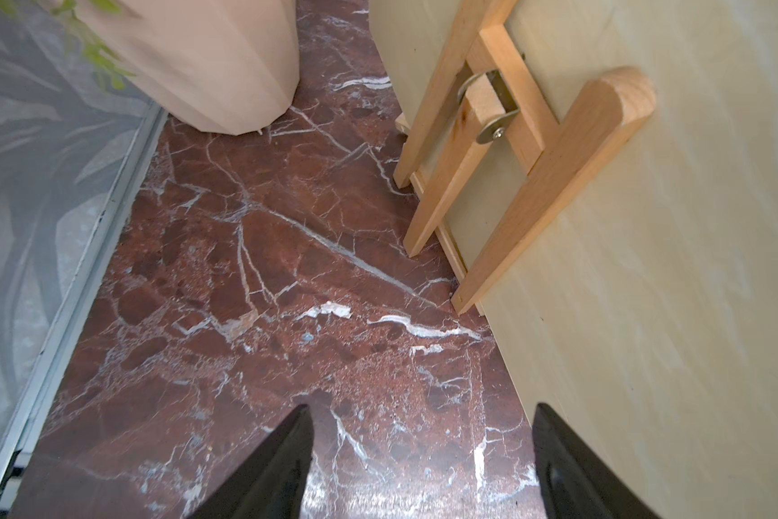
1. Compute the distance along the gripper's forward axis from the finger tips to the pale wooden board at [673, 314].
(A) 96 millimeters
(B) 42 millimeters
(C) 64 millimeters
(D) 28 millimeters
D
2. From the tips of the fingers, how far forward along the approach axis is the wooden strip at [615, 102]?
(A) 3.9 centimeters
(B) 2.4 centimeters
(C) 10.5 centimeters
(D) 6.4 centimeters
A
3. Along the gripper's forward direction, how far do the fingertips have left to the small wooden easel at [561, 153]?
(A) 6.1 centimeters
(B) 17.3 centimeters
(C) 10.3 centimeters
A
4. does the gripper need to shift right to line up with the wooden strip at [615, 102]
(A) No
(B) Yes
B
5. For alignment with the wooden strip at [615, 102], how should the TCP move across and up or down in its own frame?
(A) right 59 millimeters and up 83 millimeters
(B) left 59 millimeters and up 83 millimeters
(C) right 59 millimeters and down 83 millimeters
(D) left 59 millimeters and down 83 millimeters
A
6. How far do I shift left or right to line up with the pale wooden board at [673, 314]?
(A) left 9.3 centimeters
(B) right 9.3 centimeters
B
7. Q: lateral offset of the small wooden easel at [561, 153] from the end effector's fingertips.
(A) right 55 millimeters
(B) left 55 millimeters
A
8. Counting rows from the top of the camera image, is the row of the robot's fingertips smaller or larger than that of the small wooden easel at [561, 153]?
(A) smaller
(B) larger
B
